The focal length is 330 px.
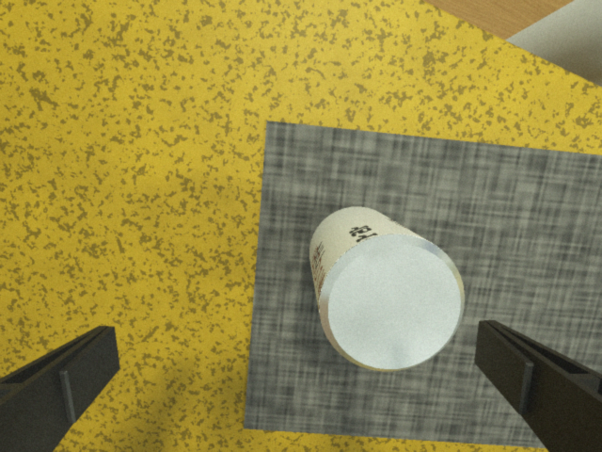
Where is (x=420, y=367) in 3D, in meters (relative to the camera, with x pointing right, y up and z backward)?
(0.106, -0.125, -0.295)

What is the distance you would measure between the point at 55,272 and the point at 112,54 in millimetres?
177

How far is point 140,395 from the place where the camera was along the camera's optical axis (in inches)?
11.63

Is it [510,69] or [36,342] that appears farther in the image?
[36,342]

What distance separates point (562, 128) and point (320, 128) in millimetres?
189

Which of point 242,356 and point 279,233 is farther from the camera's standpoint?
point 242,356

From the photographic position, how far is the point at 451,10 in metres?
1.038

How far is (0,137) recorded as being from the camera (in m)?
0.252

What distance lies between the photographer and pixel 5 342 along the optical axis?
0.283 meters

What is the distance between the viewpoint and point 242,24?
0.241m

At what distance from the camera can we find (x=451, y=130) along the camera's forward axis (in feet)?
0.849

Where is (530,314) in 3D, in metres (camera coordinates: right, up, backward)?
(0.198, -0.077, -0.288)

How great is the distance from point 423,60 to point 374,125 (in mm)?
58

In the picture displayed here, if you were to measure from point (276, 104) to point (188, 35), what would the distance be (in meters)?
0.079

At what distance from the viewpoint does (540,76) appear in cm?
25.3

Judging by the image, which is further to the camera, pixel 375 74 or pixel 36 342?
pixel 36 342

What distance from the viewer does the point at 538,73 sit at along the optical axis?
253 millimetres

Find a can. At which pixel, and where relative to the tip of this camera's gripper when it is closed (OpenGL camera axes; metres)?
(383, 290), offset (0.041, 0.004, -0.064)
